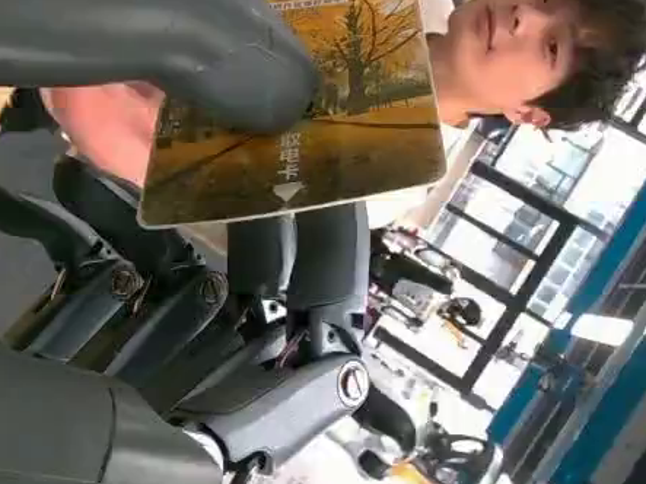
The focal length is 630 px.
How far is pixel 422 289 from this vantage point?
4425 millimetres

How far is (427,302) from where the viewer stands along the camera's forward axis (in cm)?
437.8

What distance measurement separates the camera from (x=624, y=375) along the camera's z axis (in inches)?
159.56

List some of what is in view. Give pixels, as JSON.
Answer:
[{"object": "card", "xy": [366, 114]}]

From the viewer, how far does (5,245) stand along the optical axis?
2.03 metres

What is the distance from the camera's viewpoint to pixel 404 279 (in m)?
4.51

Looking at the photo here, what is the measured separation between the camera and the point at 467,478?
1.98 m
